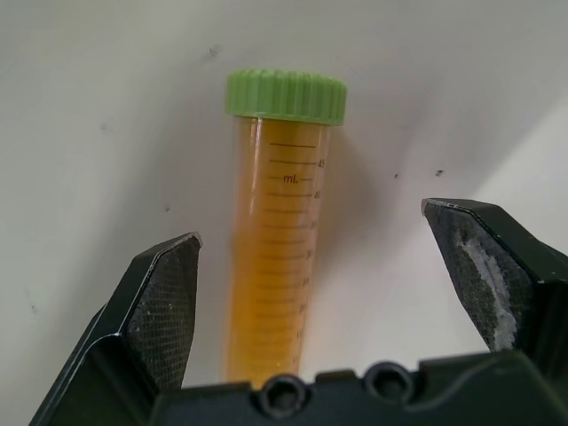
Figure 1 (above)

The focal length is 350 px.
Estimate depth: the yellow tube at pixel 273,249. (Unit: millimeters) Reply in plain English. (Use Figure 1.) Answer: 99 millimeters or so.
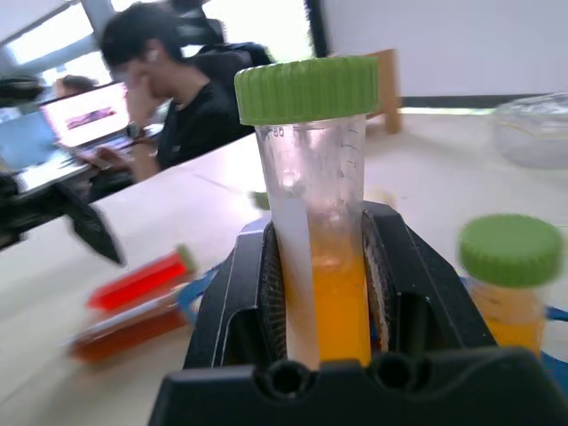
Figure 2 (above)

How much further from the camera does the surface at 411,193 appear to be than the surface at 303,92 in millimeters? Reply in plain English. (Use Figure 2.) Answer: Close to 320 millimeters.
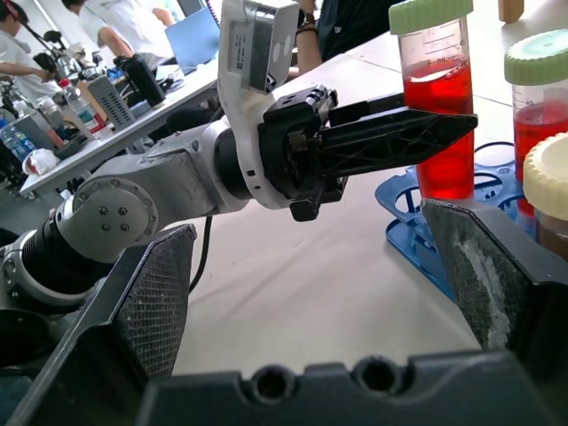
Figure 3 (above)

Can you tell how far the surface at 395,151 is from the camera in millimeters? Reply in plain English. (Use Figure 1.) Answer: Close to 112 millimeters.
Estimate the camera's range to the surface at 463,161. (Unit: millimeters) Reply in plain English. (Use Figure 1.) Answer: About 112 millimeters from the camera.
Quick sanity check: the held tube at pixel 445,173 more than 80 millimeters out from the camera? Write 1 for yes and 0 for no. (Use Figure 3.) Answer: 1
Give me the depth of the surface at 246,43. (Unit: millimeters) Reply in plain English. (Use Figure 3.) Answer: Somewhere near 161 millimeters.
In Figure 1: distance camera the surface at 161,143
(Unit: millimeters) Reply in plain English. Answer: Looks like 117 millimeters.
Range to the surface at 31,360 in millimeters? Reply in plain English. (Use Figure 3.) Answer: The depth is 263 millimeters.
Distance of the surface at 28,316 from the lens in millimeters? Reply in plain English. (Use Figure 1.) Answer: Roughly 140 millimeters.
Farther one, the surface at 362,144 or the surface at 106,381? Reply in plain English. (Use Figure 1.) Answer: It's the surface at 362,144.
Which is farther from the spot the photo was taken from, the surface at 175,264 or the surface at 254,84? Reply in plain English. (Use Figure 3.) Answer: The surface at 254,84 is more distant.
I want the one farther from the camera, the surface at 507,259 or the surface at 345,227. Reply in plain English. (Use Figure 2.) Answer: The surface at 507,259 is the farther one.
